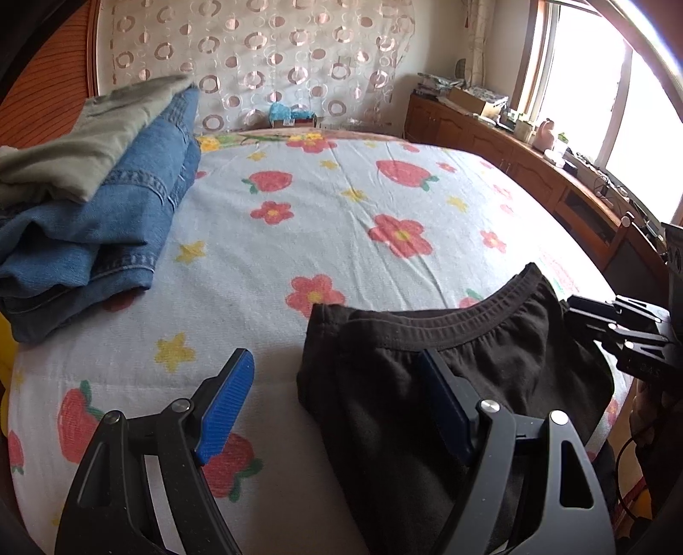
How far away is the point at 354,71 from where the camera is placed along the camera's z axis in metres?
1.449

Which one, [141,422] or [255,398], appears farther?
[255,398]

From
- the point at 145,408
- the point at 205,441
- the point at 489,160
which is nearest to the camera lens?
the point at 205,441

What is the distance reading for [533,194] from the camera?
40.84 inches

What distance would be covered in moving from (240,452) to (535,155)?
1565 mm

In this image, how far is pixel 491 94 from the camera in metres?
1.235

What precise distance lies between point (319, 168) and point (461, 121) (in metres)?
1.681

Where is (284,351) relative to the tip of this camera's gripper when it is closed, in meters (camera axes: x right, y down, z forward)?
(-0.026, -0.001, 0.005)

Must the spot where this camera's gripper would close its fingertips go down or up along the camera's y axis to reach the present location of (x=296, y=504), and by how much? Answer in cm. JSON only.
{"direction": "down", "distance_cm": 5.9}

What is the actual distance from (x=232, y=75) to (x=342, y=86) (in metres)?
0.807

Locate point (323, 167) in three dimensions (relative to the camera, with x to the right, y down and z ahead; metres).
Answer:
(-0.012, -0.130, 0.265)

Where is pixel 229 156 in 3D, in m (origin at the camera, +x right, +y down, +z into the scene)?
(-0.131, -0.164, 0.281)

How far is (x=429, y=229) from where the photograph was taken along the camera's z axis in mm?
217

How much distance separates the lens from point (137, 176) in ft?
0.377

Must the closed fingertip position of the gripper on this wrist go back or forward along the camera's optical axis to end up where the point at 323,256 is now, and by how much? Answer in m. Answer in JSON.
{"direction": "forward", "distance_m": 0.054}

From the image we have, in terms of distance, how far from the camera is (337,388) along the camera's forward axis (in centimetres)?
10.6

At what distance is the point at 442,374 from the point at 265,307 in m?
0.105

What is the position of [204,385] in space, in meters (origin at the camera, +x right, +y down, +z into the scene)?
(-0.047, 0.035, 0.083)

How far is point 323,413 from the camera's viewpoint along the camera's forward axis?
0.342 ft

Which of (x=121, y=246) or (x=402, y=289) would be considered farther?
(x=402, y=289)

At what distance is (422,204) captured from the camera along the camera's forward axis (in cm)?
24.2

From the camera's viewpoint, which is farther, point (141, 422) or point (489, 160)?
point (489, 160)

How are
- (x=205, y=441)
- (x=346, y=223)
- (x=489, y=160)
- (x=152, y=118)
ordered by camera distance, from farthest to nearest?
1. (x=489, y=160)
2. (x=346, y=223)
3. (x=152, y=118)
4. (x=205, y=441)

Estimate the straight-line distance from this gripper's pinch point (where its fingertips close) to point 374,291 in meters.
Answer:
0.056

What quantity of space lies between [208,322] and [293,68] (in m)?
1.997

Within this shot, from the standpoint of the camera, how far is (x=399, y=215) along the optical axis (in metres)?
0.224

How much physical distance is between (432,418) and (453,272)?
0.130 metres
